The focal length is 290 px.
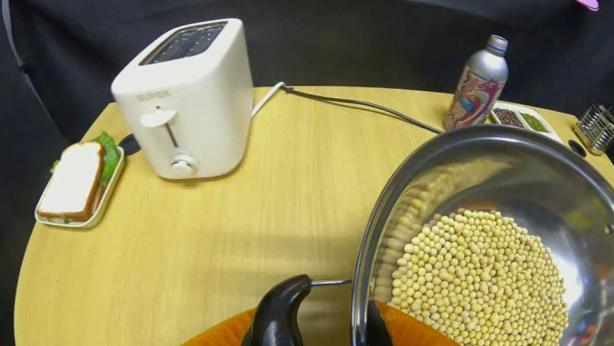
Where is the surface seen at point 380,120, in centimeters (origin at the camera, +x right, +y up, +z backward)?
(11.2, 9.2, -41.4)

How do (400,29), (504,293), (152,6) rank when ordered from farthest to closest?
(400,29) > (152,6) > (504,293)

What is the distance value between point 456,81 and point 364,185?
42.8 centimetres

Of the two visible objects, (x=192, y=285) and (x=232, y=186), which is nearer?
(x=192, y=285)

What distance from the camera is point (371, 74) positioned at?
535 millimetres

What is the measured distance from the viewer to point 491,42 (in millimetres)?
273

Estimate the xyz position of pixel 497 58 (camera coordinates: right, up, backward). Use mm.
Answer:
(243, 175, -278)

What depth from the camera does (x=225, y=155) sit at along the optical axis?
309 millimetres

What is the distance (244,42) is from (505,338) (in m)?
0.478

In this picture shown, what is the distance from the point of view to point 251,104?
40.9 centimetres

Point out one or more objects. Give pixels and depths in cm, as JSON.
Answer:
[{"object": "white toaster", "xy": [191, 99], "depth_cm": 23.7}, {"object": "small tray", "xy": [103, 202], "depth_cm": 28.6}, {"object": "wooden table", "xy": [178, 256], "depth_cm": 25.9}, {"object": "bottle", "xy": [477, 86], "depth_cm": 31.0}]

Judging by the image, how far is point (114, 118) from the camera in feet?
1.414

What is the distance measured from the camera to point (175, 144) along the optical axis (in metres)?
0.272

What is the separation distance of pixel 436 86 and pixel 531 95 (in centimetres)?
33.4

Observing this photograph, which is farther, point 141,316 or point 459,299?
point 141,316

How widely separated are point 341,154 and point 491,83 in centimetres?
23.3

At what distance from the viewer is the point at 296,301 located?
0.120 m

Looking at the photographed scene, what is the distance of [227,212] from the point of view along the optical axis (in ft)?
0.986
